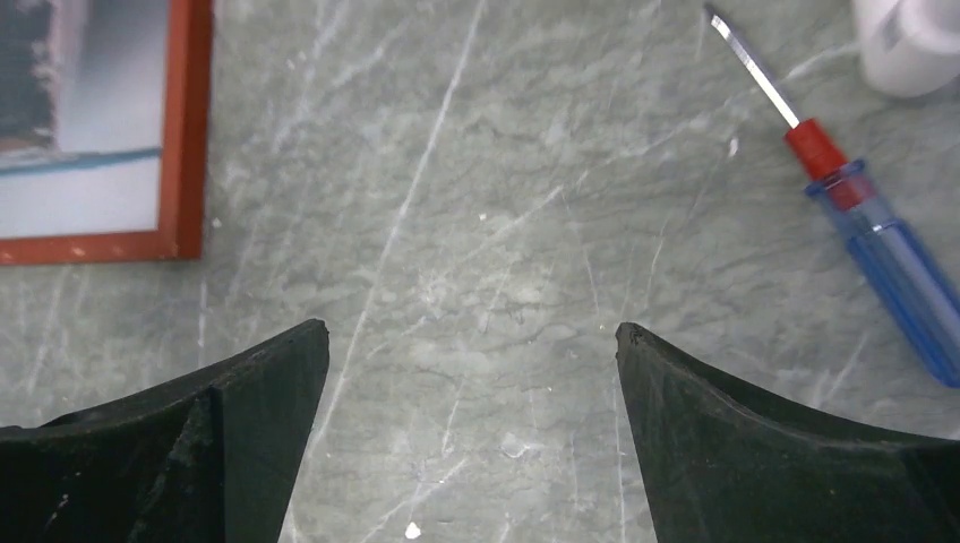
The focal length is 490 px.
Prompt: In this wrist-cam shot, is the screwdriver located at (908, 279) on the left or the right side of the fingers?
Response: right

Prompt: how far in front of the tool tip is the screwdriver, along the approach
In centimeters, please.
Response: 3.9

